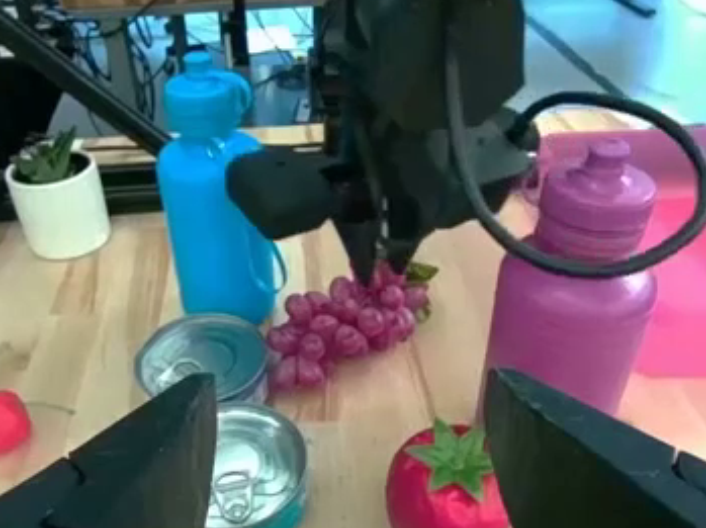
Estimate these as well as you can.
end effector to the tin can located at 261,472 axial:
8in
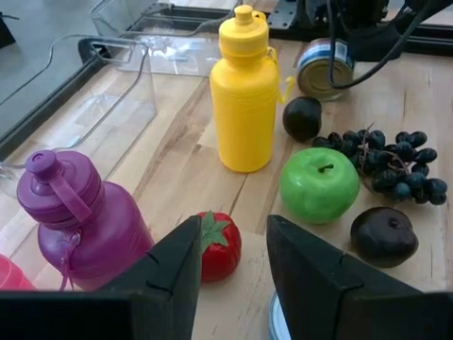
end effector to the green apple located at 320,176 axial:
7in
